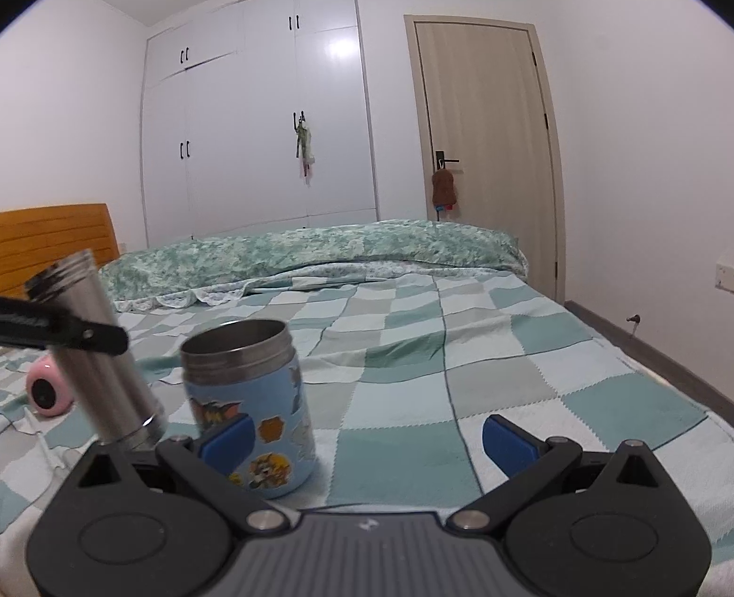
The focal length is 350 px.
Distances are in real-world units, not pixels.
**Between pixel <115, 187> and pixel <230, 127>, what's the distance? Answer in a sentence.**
A string stretched from pixel <115, 187> to pixel <230, 127> would measure 0.91 meters.

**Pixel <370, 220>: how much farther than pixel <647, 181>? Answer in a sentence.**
Seen from the camera, pixel <370, 220> lies further off than pixel <647, 181> by about 0.97 meters.

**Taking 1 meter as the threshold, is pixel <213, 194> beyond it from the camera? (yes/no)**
yes

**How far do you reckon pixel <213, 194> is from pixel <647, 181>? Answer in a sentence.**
A straight line from pixel <213, 194> to pixel <647, 181> would be 2.53 meters long.

